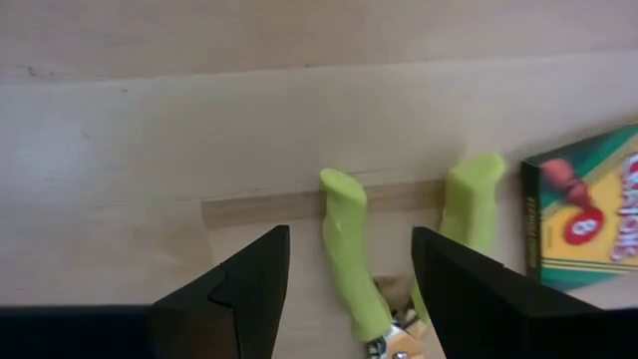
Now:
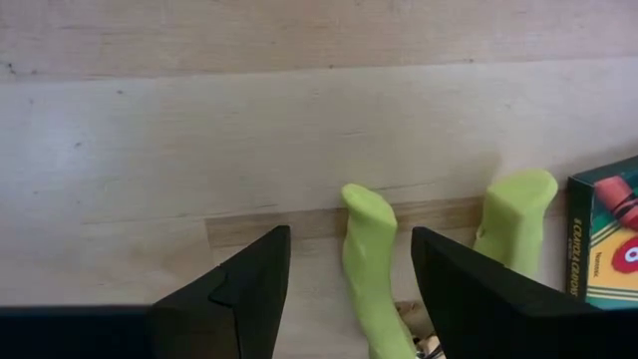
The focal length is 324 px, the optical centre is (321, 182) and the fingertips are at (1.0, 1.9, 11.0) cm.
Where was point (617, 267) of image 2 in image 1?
[567, 240]
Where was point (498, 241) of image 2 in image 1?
[460, 219]
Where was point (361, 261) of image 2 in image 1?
[337, 236]
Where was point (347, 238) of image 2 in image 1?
[326, 218]
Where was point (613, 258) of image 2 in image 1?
[563, 232]
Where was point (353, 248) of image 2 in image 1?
[332, 228]
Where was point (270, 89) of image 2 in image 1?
[255, 86]
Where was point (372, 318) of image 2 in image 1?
[353, 293]
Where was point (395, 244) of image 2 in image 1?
[369, 224]
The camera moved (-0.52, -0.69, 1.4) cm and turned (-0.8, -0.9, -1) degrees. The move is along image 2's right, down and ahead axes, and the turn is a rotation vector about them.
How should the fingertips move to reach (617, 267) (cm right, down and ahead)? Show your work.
In image 1: (567, 240)
Lens distortion: small
Without the rotation = (567, 240) rotated by (0.8, 0.9, 1) degrees = (573, 240)
Disparity in x = 573 - 617 = -44 px
Pixels from centre = 573 - 321 = 252 px
Depth = (focal length * move right - pixels from centre * move ahead) / disparity = (324 * (-0.52) - 252 * 1.4) / (-44) = (-168.48 - 352.8) / (-44) = -521.28 / (-44) = 11.8 cm
Right of the camera = (x - centre x) * depth / focal length = (617 - 321) * 11.8 / 324 = 10.8 cm
Down from the camera = (y - centre y) * depth / focal length = (267 - 182) * 11.8 / 324 = 3.1 cm
From the fingertips = (right, down, depth) - fingertips = (10.8, 3.1, 11.8) - (1.0, 1.9, 11.0) = (9.8, 1.2, 0.8) cm
If I closed now, would that point be between the fingertips? no
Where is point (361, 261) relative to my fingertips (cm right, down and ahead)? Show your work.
In image 1: (337, 236)
Lens distortion: small
Without the rotation = (337, 236) rotated by (0.8, 0.9, 1) degrees = (341, 232)
Disparity in y = 232 - 261 = -29 px
Pixels from centre = 232 - 182 = 50 px
Depth = (focal length * move down - pixels from centre * move ahead) / disparity = (324 * (-0.69) - 50 * 1.4) / (-29) = (-223.56 - 70) / (-29) = -293.56 / (-29) = 10.1 cm
Right of the camera = (x - centre x) * depth / focal length = (361 - 321) * 10.1 / 324 = 1.2 cm
Down from the camera = (y - centre y) * depth / focal length = (261 - 182) * 10.1 / 324 = 2.5 cm
From the fingertips = (right, down, depth) - fingertips = (1.2, 2.5, 10.1) - (1.0, 1.9, 11.0) = (0.2, 0.6, -0.9) cm
If I closed now, would that point be between the fingertips? yes
